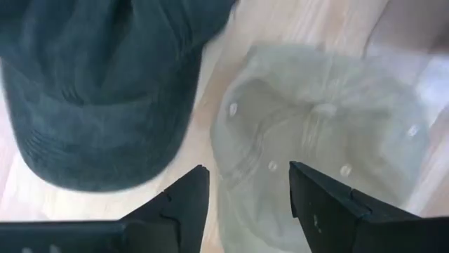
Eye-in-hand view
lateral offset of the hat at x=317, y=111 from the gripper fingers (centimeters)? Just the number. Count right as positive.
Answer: 8.0
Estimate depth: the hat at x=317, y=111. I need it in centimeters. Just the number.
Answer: 22.4
